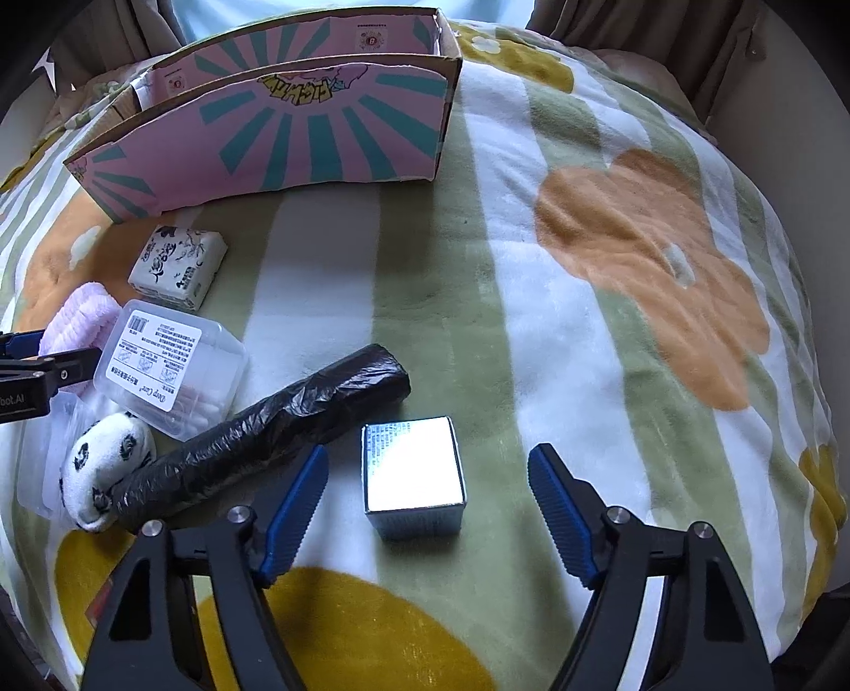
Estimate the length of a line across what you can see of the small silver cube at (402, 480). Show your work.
True size ≈ 3.4 cm
Endpoints: (363, 484), (462, 474)
Apparent size = √((462 − 363)² + (484 − 474)²) = 100 px
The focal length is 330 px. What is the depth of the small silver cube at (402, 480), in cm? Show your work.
Distance = focal length × true size ÷ apparent size = 330 × 3.4 ÷ 100 = 11.2 cm
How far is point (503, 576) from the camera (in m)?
0.110
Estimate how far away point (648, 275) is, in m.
0.200
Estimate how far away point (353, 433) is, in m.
0.140
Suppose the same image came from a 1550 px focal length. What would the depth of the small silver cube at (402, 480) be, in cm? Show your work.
Distance = focal length × true size ÷ apparent size = 1550 × 3.4 ÷ 100 = 52.7 cm
